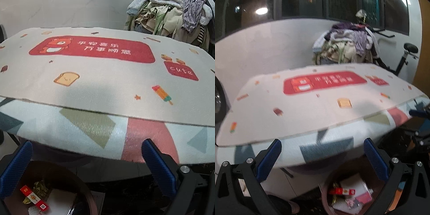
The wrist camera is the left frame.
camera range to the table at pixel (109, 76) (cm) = 27.1
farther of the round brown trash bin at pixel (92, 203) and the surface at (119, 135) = round brown trash bin at pixel (92, 203)
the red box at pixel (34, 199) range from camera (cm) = 26.2
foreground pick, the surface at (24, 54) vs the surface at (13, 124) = surface at (13, 124)
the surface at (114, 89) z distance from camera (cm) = 24.4
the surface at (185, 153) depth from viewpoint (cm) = 16.9
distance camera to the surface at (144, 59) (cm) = 34.0
